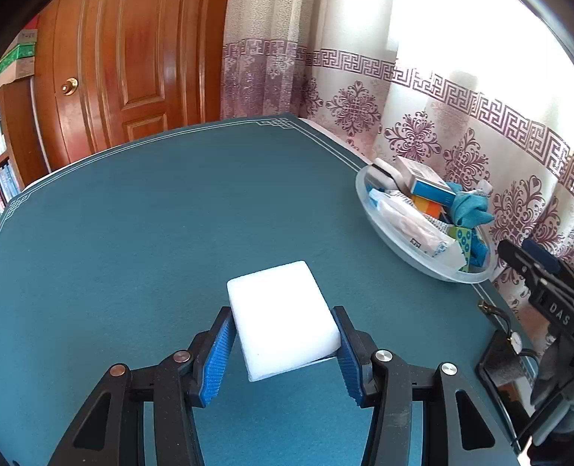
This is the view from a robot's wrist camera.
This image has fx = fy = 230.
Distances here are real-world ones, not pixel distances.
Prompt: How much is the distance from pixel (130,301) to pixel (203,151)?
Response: 28.0 centimeters.

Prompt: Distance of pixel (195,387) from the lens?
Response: 5.9 centimeters.

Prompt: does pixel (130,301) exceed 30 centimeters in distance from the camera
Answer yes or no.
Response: No.

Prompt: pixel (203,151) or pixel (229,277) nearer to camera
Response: Pixel (229,277).

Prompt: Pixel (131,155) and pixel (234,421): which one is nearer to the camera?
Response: Pixel (234,421).

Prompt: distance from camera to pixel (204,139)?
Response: 39.4 centimeters.

